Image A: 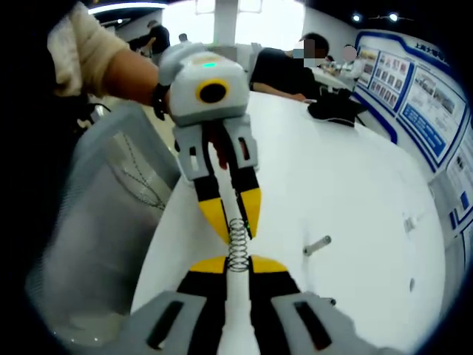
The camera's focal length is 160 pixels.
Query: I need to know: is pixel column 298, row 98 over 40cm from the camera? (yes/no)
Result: yes
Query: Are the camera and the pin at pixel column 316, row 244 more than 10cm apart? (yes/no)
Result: yes
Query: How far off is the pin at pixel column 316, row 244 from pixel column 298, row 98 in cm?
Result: ~88.3cm
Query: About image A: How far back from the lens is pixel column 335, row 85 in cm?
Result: ~137.0cm
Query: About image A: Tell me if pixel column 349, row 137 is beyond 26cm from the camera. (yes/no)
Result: yes
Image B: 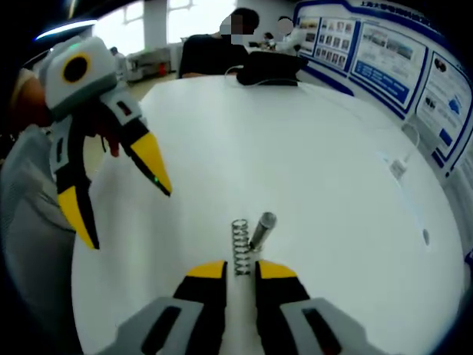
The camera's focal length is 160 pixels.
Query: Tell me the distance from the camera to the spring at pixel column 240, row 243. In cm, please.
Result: ~14.3cm
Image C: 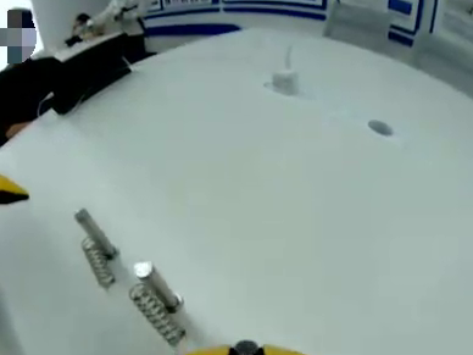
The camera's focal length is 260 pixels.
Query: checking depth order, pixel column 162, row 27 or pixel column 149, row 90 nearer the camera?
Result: pixel column 149, row 90
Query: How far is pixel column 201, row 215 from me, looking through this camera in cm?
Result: ~22.9cm
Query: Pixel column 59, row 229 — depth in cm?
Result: ~23.2cm
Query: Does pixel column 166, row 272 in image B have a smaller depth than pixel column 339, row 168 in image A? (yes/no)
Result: yes
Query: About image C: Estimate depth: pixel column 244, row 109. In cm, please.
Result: ~37.7cm
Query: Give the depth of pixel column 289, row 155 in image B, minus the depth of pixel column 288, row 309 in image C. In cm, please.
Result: 7.3cm
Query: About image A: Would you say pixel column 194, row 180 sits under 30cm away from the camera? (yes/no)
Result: yes
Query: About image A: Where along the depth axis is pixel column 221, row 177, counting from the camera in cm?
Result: ~27.9cm
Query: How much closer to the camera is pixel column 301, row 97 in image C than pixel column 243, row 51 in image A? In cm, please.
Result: 270.7cm
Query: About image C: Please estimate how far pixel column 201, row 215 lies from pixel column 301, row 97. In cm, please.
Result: ~28.0cm
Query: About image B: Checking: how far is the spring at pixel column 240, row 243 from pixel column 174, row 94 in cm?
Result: ~41.5cm
